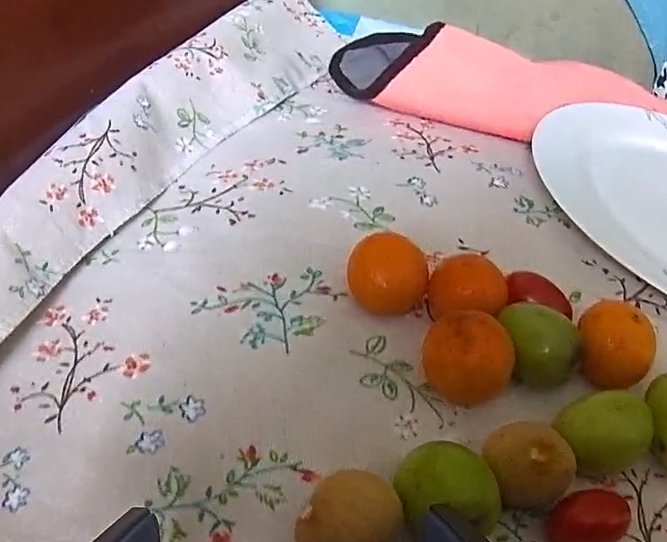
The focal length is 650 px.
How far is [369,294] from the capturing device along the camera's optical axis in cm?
23.8

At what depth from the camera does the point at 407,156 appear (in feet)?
1.112

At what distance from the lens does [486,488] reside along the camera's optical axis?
0.168 metres

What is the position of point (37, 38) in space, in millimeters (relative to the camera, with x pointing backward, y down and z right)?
(-265, -113, -134)

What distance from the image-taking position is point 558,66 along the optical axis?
1.366 feet

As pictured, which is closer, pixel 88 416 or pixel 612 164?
pixel 88 416

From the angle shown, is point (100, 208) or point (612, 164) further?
point (612, 164)

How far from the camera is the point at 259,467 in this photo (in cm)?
19.2

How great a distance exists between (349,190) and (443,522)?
0.208m

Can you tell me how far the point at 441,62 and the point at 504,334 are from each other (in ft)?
0.713

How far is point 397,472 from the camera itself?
0.641 ft

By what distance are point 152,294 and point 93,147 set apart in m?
0.081

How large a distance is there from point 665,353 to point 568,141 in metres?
0.148

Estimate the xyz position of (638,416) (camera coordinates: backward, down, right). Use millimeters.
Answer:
(-191, 44, 101)

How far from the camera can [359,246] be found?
0.799ft

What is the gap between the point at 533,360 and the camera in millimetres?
213

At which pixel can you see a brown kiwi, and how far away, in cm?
(348, 521), 15.6 cm
